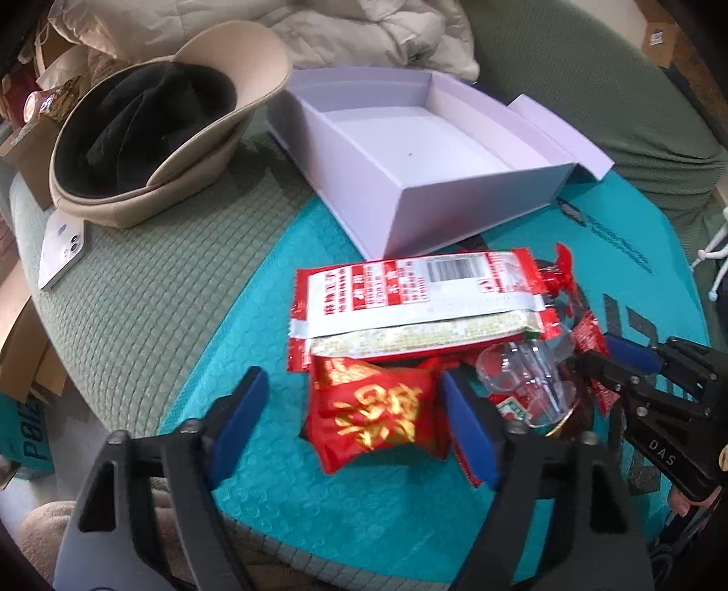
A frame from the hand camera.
If I'm looking through this camera, how far away is pixel (315, 241)?
17.0 centimeters.
If I'm looking through this camera, how far away is pixel (146, 384)?
11.7 centimeters.
If I'm looking through this camera, how far away is pixel (501, 373)?
11.9 centimeters.
If I'm looking through this camera, how far away is pixel (297, 339)?
13.4 centimeters.
If I'm looking through this camera, how far away is pixel (220, 419)?
7.4 centimeters.
